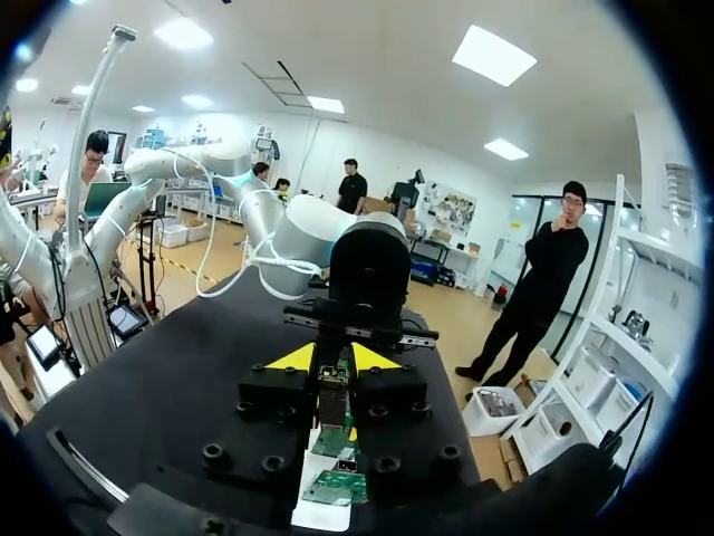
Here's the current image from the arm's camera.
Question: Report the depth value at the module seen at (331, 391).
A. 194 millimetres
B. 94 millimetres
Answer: B

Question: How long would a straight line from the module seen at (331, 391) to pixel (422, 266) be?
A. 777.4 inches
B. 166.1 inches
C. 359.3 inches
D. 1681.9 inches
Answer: B

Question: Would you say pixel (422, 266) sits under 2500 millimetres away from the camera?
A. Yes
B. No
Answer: B

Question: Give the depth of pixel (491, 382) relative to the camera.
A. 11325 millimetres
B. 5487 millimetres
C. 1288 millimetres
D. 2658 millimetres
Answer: C

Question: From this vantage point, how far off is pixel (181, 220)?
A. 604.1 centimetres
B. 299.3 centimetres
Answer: B

